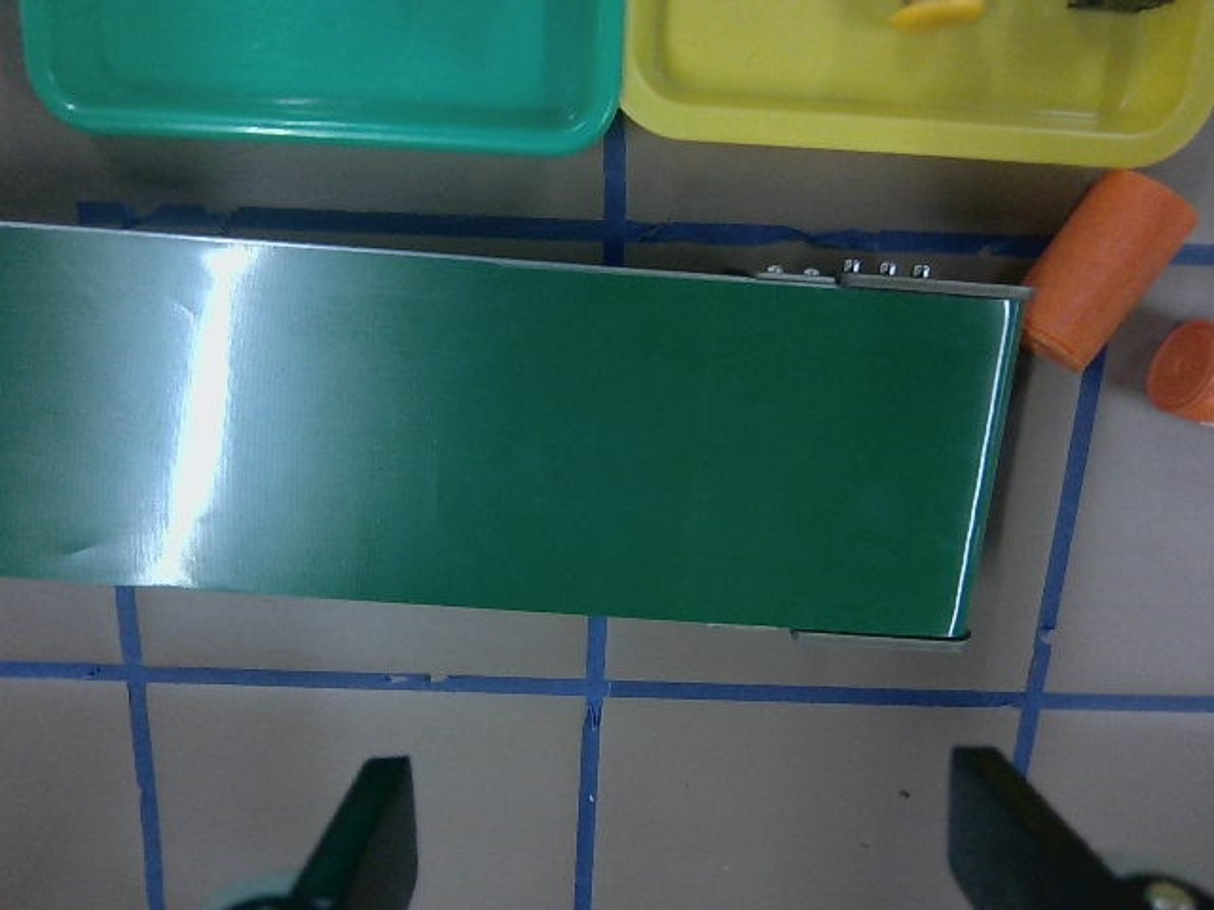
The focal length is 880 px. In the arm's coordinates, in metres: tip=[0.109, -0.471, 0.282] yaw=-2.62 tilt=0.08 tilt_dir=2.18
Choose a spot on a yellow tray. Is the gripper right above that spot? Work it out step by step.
Yellow tray: at (1051, 84)
Where the gripper would land: (635, 495)
Offset right in the image ≈ 0.192 m
Offset up in the image ≈ 0.173 m
Image right, in the arm's axes = (cos(yaw), sin(yaw)) = (cos(-2.62), sin(-2.62)) = (-0.867, -0.498)
Image up, in the arm's axes = (-sin(yaw), cos(yaw)) = (0.498, -0.867)
Move = offset right × image right + offset up × image up = 0.192 × (-0.867, -0.498) + 0.173 × (0.498, -0.867) = (-0.080, -0.246) m
Target = tip + move = (0.109, -0.471) + (-0.080, -0.246) = (0.029, -0.717) m
Distance to move = √((-0.080)² + (-0.246)²) = 0.259 m
Lined up (within 0.02 m)? 0.259 ≥ 0.02, so no
